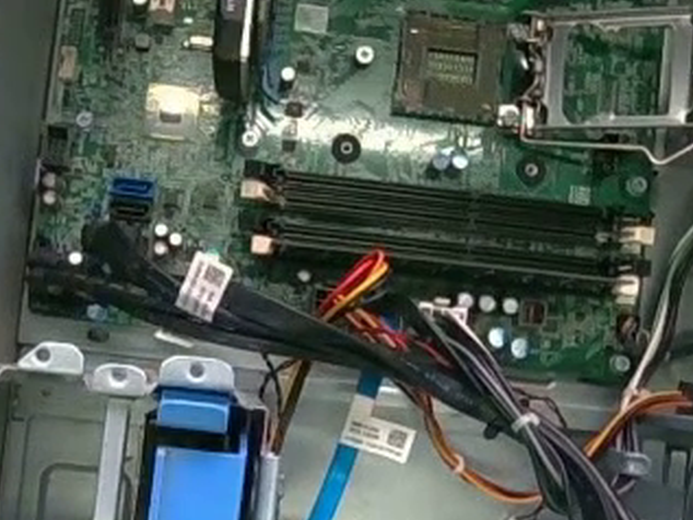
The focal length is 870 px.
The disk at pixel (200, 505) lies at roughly 19.8 centimetres from the camera.
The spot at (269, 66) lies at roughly 35.6 centimetres from the camera.
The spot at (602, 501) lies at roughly 27.3 centimetres from the camera.
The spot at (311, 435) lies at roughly 35.4 centimetres from the camera.
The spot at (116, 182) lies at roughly 34.0 centimetres from the camera.
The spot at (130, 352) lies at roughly 34.4 centimetres from the camera.
